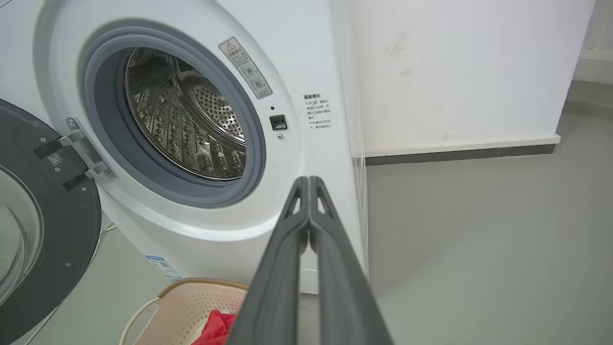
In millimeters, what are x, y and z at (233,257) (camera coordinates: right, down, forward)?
(-172, 207, 556)

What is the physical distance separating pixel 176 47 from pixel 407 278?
0.68 m

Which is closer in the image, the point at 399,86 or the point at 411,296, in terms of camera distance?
the point at 411,296

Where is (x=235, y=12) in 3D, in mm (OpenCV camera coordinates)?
(-78, -174, 254)

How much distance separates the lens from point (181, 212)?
0.53 meters

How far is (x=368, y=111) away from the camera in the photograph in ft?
2.95

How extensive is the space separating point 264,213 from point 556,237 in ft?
2.46

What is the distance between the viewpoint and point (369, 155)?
100.8 centimetres

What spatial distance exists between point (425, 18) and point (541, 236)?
687 millimetres

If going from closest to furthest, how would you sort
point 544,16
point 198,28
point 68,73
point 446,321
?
1. point 198,28
2. point 68,73
3. point 446,321
4. point 544,16

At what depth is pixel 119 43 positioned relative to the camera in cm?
32.1

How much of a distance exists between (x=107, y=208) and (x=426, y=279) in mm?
808

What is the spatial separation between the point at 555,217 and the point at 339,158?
28.48 inches

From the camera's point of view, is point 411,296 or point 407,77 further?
point 407,77

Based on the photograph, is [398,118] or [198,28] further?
[398,118]

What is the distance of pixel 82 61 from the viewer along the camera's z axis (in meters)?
0.35

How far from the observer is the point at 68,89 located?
0.39 metres

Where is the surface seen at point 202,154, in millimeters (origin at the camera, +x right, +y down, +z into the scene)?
(-340, -53, 772)

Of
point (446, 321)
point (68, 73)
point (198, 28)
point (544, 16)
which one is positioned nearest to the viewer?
point (198, 28)

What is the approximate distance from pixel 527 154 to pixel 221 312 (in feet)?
3.76

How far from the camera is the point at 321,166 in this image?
1.149 ft

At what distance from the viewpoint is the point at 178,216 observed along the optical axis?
0.54 m

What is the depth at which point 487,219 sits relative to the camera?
2.211ft
